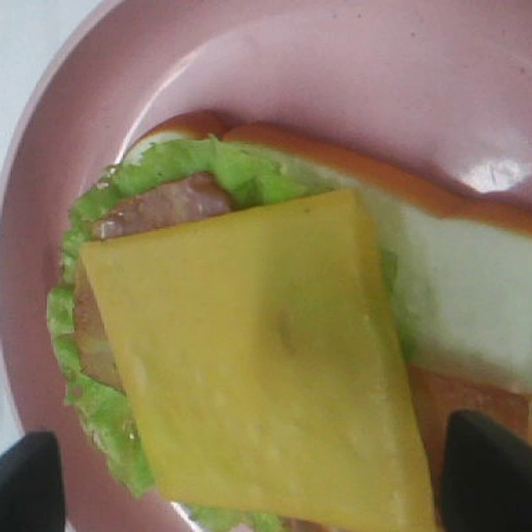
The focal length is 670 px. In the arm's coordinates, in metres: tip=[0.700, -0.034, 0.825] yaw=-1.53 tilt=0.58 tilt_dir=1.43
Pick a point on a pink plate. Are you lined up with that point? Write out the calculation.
Pink plate: at (531, 100)
Going straight down, the gripper lands at: (331, 395)
Error right in the picture ≈ 0.031 m
Error up in the picture ≈ 0.066 m
Picture right, in the arm's axes = (cos(yaw), sin(yaw)) = (cos(-1.53), sin(-1.53)) = (0.041, -0.999)
Picture up, in the arm's axes = (-sin(yaw), cos(yaw)) = (0.999, 0.041)
Move = error right × picture right + error up × picture up = 0.031 × (0.041, -0.999) + 0.066 × (0.999, 0.041) = (0.067, -0.028) m
New position = tip + move = (0.700, -0.034) + (0.067, -0.028) = (0.767, -0.062) m
Length of the move = √(0.067² + (-0.028)²) = 0.073 m
Lined up (within 0.02 m)? 0.073 ≥ 0.02, so no
